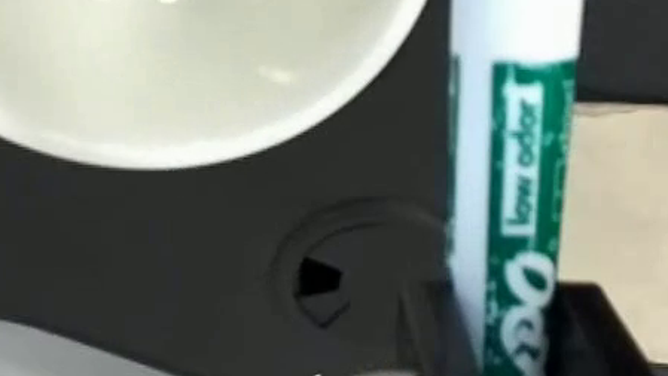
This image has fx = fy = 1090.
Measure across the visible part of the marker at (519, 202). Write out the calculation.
True size ~ 1.6 cm
Opposite edges: (450, 198), (561, 205)
Size in pixels = sqrt((561 - 450)**2 + (205 - 198)**2) = 111 px
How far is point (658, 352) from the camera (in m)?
0.38
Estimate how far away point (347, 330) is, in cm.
36.9
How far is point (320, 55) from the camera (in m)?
0.24
